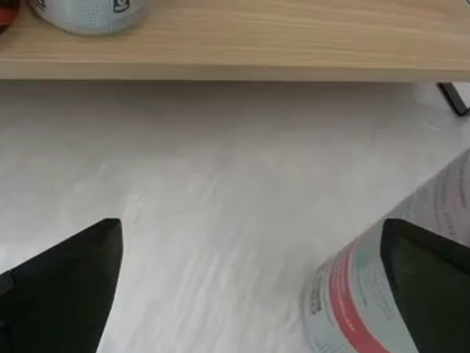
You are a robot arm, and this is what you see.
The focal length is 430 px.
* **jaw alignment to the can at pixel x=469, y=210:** 5.7 cm to the right, then 0.6 cm up
